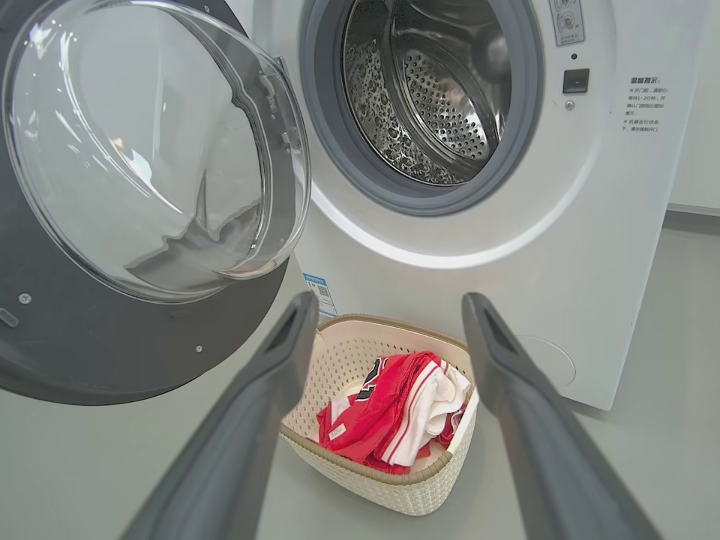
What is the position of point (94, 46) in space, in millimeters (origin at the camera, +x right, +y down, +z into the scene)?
(-196, -164, 279)

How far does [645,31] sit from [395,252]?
15.14 inches

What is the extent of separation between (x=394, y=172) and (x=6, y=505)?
0.902m

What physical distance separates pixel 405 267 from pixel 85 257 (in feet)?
1.349

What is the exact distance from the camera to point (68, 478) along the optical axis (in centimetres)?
65.2

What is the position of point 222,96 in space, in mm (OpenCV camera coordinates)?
(-126, -158, 349)

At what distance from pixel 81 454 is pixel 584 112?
3.232 feet

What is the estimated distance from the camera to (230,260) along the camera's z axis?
1.142ft

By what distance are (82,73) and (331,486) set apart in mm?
570

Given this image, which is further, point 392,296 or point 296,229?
point 392,296

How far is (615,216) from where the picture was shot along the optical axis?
0.379 m

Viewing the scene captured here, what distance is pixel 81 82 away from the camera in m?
0.273

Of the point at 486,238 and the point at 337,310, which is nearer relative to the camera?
the point at 486,238

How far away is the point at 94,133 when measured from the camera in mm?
275

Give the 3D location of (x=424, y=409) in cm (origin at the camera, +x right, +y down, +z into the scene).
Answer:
(9.2, 20.4, 52.0)

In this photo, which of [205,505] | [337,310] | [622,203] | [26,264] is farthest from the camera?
[337,310]

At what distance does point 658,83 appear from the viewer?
0.307 meters

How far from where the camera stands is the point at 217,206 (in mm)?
339

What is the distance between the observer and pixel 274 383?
8.3cm

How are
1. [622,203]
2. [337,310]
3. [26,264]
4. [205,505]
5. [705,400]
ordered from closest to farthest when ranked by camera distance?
[205,505]
[26,264]
[622,203]
[705,400]
[337,310]

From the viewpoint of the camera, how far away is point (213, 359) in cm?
41.2

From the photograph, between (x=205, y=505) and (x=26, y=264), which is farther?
(x=26, y=264)

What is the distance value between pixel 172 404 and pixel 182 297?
0.523m
